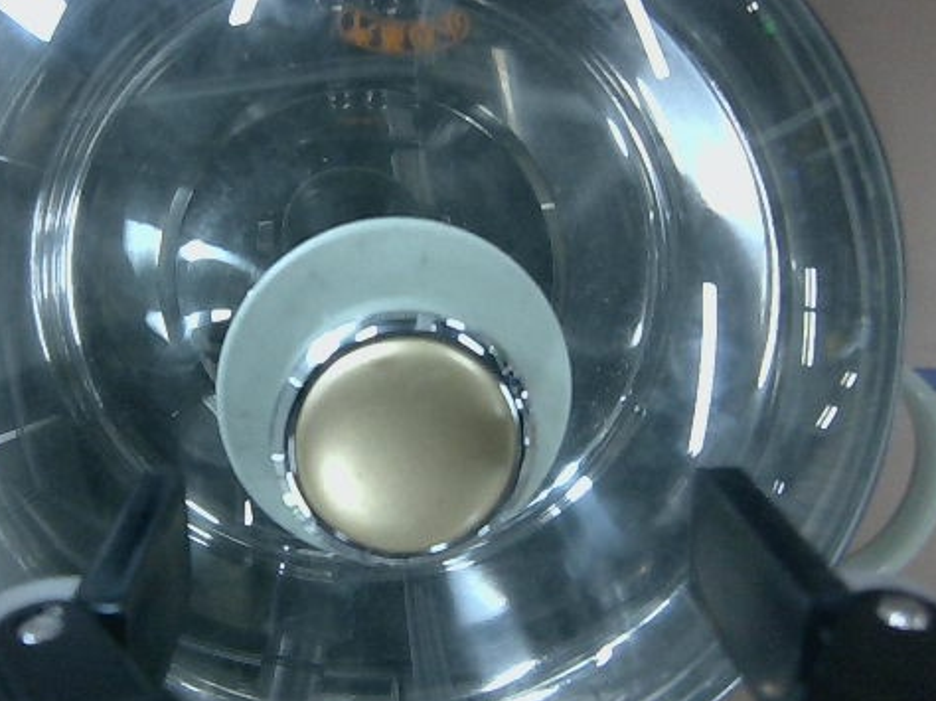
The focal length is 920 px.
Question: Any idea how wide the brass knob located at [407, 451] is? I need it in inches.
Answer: 1.5 inches

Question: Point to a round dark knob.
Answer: I can't tell, because I don't see any round dark knob.

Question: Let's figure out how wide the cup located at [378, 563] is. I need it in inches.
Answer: The camera can't see the cup from here.

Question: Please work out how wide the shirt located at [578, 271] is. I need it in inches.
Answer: I can't find the shirt in this picture.

